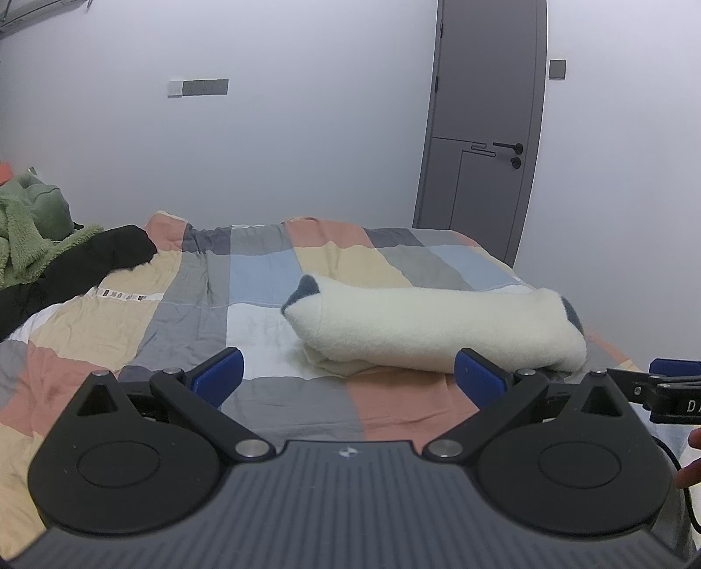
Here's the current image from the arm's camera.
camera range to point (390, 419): 15.3 in.
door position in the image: (482, 131)
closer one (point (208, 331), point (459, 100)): Point (208, 331).
